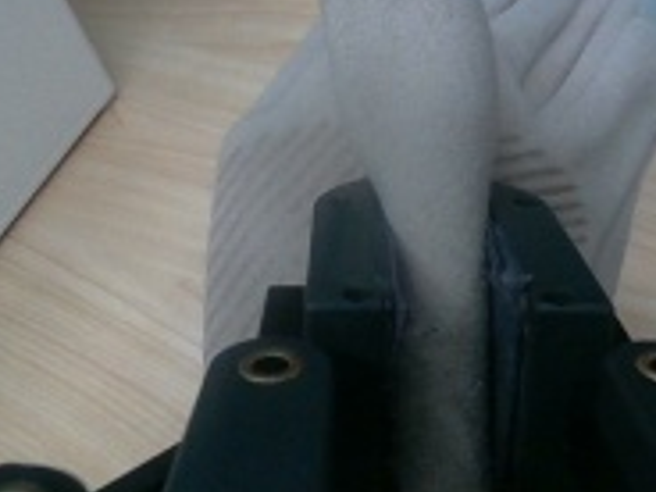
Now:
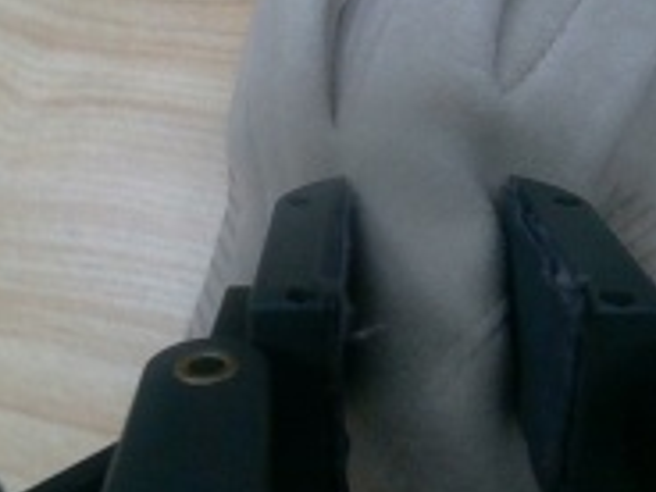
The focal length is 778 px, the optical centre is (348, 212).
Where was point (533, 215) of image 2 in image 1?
on the gripper
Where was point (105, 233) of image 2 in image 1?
out of view
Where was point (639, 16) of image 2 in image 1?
out of view
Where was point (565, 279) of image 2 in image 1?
on the gripper
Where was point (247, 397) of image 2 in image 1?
on the gripper
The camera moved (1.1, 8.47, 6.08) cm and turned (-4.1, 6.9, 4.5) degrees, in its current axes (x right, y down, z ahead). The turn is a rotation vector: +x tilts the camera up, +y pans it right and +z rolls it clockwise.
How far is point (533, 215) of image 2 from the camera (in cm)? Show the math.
In image 1: it moves with the camera, so can't triangulate
Depth ≈ 9.3 cm
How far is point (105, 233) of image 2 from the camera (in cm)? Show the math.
In image 1: out of view, so can't triangulate
Depth ≈ 14.7 cm
